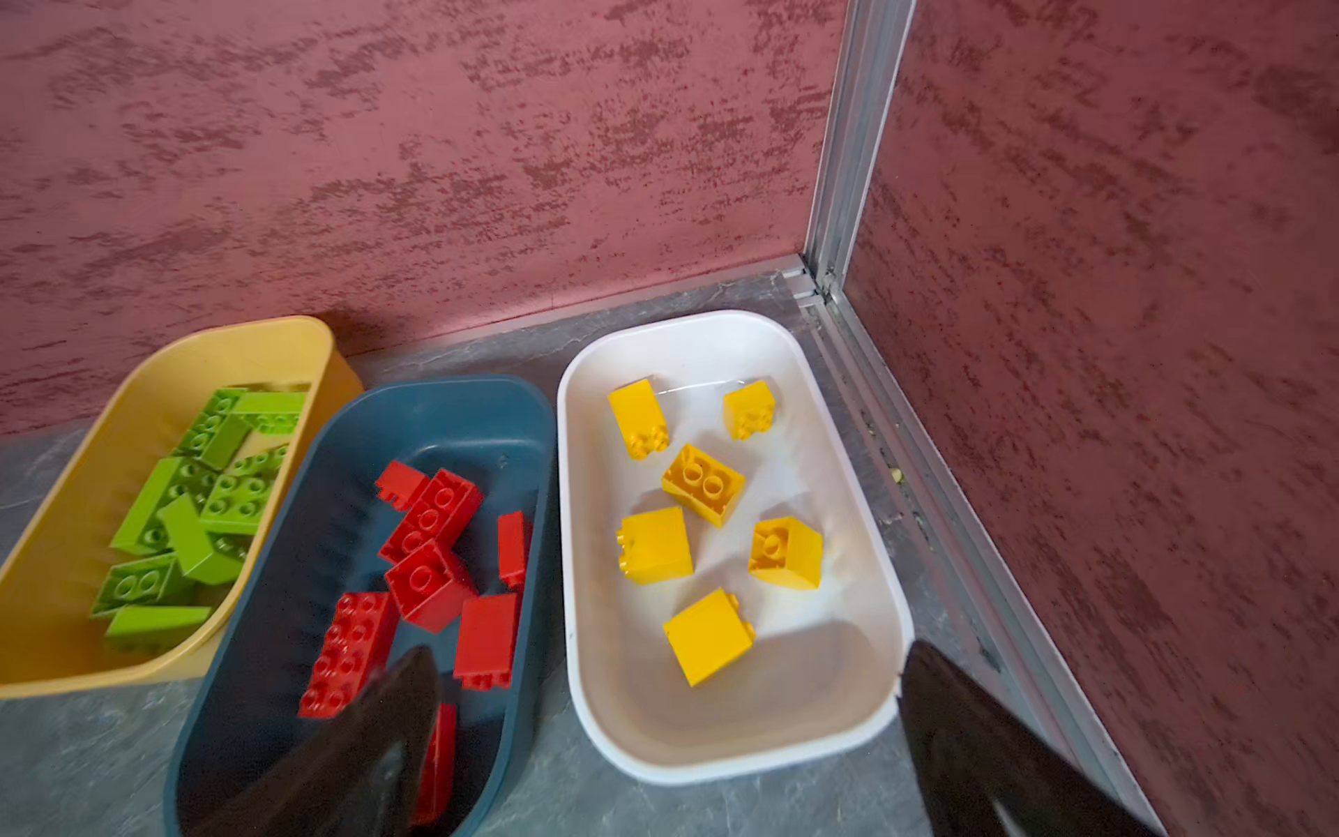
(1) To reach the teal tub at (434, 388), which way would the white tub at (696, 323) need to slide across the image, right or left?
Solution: left
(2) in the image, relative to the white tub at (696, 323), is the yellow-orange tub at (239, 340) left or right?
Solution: left
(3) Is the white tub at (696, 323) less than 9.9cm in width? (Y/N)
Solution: N
